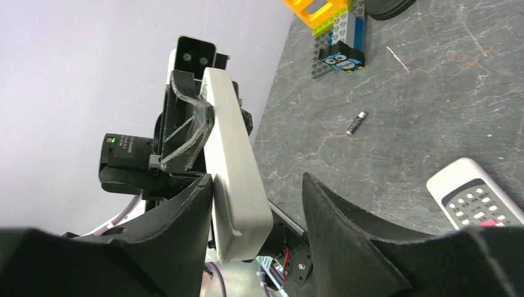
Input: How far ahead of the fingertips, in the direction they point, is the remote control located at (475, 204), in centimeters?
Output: Around 4.0 cm.
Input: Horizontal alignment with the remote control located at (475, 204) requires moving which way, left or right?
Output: Right.
